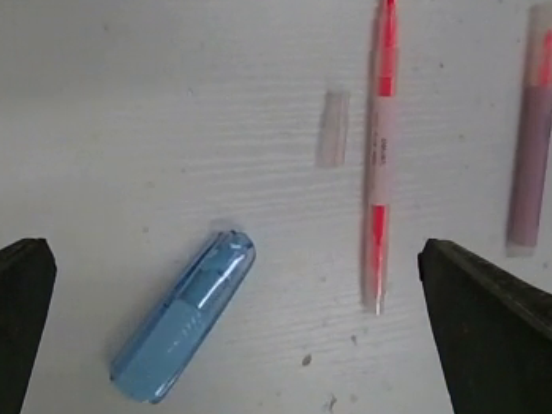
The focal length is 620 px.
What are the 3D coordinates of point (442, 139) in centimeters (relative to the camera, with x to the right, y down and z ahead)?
(7.6, -3.1, 28.6)

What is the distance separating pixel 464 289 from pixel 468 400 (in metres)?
0.021

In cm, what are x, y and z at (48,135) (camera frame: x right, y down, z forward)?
(-9.3, -2.9, 24.8)

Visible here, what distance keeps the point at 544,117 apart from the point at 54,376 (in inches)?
9.86

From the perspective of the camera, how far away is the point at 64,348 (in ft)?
0.882

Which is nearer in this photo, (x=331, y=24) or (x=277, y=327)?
(x=331, y=24)

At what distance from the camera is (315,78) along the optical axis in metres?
0.267

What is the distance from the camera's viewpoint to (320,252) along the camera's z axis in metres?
0.285

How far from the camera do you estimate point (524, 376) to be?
9.6 centimetres

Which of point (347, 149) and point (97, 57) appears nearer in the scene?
point (97, 57)

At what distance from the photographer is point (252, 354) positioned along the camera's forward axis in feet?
0.947

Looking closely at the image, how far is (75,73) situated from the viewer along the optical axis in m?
0.245

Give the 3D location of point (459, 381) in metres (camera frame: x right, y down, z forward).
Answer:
(0.037, 0.035, 0.127)

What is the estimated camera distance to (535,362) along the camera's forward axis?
9.1 cm

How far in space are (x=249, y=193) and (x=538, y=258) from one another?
15.1 cm

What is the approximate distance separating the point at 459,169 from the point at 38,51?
19.2 centimetres

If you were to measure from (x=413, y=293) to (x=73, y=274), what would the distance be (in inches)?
6.18

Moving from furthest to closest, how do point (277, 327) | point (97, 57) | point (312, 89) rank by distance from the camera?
1. point (277, 327)
2. point (312, 89)
3. point (97, 57)

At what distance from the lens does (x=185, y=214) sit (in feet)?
0.878

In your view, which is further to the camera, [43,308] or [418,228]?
[418,228]

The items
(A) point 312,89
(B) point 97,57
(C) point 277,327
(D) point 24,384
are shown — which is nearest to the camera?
(D) point 24,384

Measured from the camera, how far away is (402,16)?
26.9cm

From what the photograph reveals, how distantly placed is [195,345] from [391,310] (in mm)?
95
